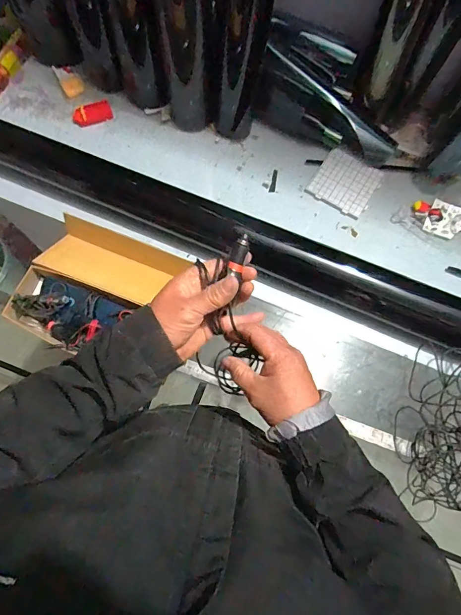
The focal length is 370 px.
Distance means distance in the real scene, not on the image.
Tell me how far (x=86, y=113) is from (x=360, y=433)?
1013mm

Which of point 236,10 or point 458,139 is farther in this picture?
point 458,139

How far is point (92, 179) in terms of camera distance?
1001mm

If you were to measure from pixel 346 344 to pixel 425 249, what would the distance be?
308 millimetres

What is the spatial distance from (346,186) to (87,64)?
0.750m

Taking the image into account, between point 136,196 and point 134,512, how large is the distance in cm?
90.0

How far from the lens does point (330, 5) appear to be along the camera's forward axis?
0.816 meters

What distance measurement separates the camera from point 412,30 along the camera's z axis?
2.434 feet

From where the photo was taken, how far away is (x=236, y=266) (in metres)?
0.437

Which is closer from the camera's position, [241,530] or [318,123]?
[241,530]

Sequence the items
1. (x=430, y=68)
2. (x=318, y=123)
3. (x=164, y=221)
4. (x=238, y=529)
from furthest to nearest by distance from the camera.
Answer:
(x=164, y=221) → (x=318, y=123) → (x=430, y=68) → (x=238, y=529)

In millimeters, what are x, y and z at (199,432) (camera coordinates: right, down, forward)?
(-34, 136, 407)

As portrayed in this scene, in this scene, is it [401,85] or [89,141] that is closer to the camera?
[401,85]

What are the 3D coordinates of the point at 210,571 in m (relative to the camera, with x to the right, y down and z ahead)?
(-0.012, 0.163, 0.232)

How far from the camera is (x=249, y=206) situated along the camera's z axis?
925 millimetres

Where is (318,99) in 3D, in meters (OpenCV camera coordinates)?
(0.215, -0.509, 0.916)

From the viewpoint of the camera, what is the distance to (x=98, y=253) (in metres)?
0.820

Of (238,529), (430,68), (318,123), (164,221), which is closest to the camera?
(238,529)

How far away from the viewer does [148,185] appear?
1.003 metres

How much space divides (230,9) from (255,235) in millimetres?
454

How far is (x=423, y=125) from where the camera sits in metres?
0.920

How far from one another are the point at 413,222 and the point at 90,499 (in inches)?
35.63

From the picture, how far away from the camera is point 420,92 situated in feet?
2.833
